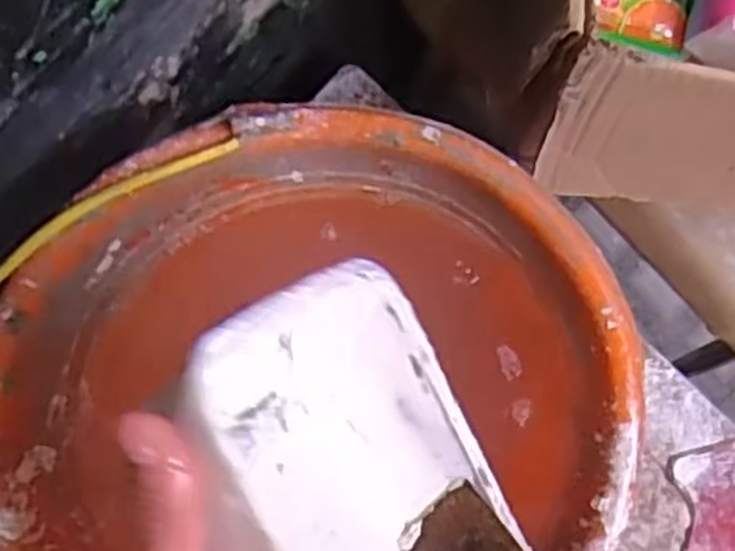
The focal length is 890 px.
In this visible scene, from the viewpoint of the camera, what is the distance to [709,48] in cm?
48.5

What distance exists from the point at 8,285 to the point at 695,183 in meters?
0.317

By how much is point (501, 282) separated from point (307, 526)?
17.9 centimetres

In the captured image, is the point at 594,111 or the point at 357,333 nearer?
the point at 357,333

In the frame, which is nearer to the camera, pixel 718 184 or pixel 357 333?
pixel 357 333

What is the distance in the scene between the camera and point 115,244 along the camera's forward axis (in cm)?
42.1

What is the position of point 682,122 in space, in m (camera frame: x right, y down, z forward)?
(0.140, -0.068, 0.384)

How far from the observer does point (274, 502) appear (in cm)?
29.9

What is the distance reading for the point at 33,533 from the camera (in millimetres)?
396

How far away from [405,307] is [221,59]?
24.5 centimetres

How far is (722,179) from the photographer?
16.85 inches

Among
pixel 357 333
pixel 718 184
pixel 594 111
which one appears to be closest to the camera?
pixel 357 333

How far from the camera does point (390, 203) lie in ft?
1.479

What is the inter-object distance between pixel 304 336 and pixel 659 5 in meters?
0.313

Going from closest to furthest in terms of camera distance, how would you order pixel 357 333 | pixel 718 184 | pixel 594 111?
pixel 357 333
pixel 594 111
pixel 718 184

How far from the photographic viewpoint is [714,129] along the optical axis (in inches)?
15.18

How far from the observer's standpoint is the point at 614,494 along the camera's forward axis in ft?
1.246

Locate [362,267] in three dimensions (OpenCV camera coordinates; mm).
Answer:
(0, -2, 324)

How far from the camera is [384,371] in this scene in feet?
1.111

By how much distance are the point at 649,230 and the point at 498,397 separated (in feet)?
0.542

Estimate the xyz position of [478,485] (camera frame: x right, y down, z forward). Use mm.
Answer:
(44, 81, 337)

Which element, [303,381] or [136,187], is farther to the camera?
[136,187]

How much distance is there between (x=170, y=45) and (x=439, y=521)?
27.1 cm
